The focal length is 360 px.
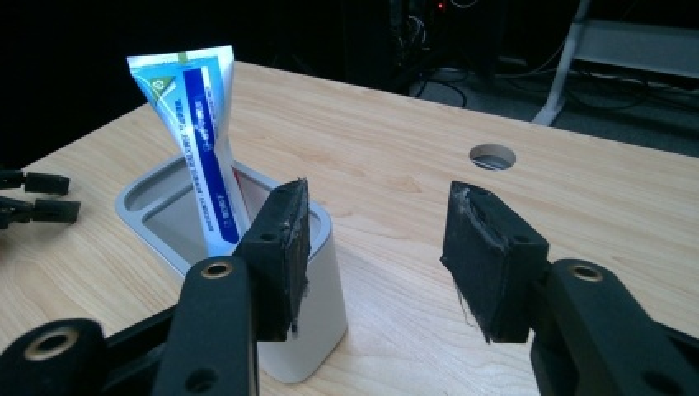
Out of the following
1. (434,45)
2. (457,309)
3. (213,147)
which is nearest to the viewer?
(213,147)

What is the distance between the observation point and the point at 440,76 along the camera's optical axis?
1928 millimetres

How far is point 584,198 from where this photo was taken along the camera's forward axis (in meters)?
0.341

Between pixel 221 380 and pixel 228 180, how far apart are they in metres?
0.185

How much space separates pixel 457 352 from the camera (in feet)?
0.818

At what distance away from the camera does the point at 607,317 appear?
0.057 meters

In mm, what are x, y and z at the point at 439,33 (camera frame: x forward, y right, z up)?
(1843, 473, 855)

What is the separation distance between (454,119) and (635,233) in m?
0.235

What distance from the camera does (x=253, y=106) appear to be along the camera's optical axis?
55.5 cm

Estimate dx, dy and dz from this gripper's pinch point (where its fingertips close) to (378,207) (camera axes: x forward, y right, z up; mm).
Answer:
(251, 22, 0)

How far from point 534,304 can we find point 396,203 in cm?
29.1

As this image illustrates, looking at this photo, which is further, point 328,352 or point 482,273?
point 328,352

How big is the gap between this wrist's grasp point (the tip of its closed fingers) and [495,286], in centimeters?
4.3

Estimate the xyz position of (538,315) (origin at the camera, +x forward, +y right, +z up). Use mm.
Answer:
(73, 39, -24)

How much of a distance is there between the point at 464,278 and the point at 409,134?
37.5cm

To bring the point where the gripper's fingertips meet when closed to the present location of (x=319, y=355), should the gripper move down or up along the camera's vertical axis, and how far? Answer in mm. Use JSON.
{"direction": "down", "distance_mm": 99}

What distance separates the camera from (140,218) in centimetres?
22.1

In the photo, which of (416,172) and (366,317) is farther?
(416,172)

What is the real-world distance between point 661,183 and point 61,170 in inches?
27.89

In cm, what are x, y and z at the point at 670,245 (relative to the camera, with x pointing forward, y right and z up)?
(29.3, 26.6, -3.8)

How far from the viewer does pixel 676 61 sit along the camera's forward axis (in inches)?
48.80

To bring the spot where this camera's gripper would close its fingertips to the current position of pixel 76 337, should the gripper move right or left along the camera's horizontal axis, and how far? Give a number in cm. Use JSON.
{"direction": "left", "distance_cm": 5.2}

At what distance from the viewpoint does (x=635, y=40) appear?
4.159 ft

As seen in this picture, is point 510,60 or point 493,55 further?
point 510,60

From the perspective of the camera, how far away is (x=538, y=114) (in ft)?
5.023

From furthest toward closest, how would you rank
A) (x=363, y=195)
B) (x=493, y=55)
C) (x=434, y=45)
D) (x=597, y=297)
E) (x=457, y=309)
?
(x=434, y=45) → (x=493, y=55) → (x=363, y=195) → (x=457, y=309) → (x=597, y=297)

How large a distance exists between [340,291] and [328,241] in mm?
57
